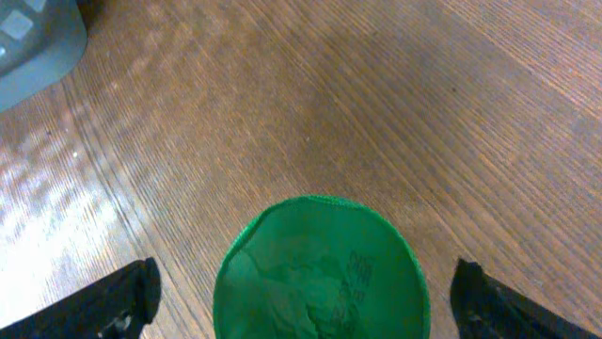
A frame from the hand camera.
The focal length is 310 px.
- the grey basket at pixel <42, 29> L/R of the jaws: Left
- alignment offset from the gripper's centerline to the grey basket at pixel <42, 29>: Left by 19.3 cm, then up by 7.2 cm
